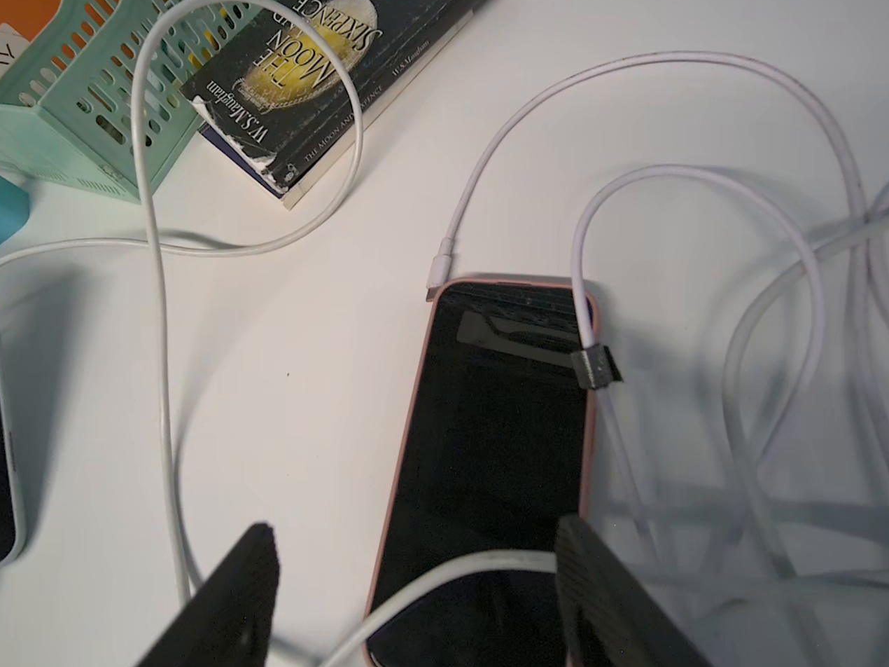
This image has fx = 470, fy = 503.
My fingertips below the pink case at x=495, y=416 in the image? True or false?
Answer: True
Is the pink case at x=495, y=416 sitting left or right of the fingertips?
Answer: Right
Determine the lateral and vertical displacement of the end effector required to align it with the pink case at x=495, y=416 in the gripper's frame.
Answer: Right by 0.036 metres; down by 0.048 metres
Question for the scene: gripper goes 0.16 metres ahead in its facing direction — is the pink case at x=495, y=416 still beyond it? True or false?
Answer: False
